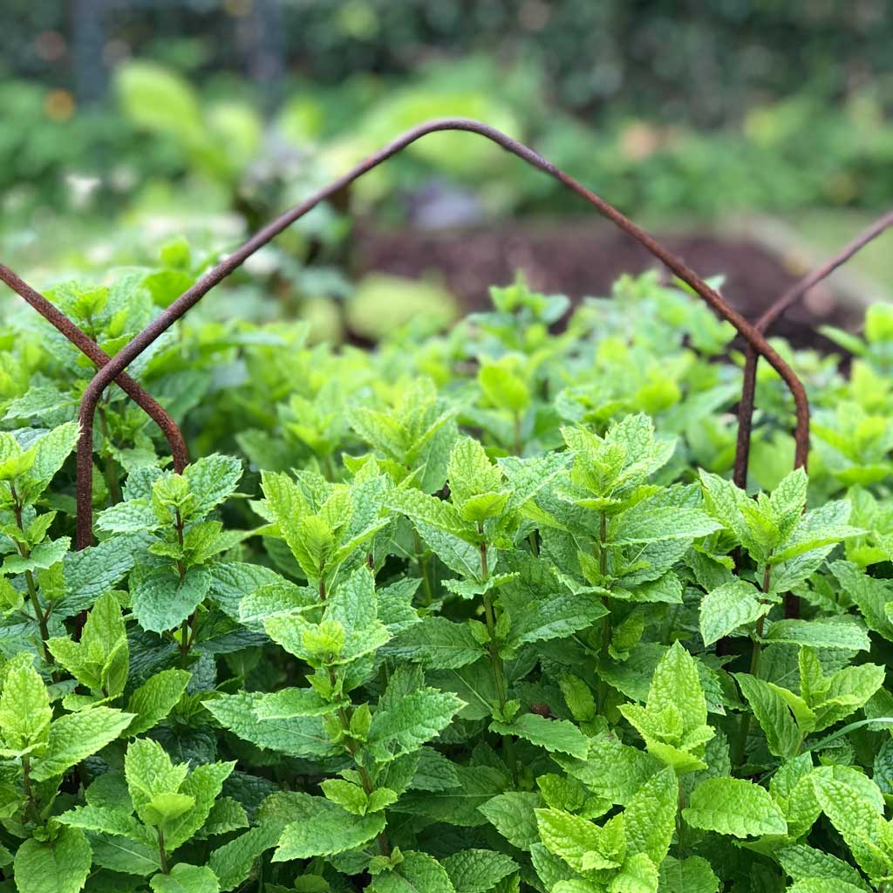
So how long's the textured green leaf located at (269, 730)? Answer in inches. Reply in plain English.
Around 2.0 inches long.
Tell me the distance from the viewpoint to the plant stem located at (495, 657). Answer in inches. Reply in plain English.
It's about 23.2 inches away.
The textured green leaf located at (269, 730) — depth? Answer in inches. Reply in plain English.
21.9 inches, roughly.
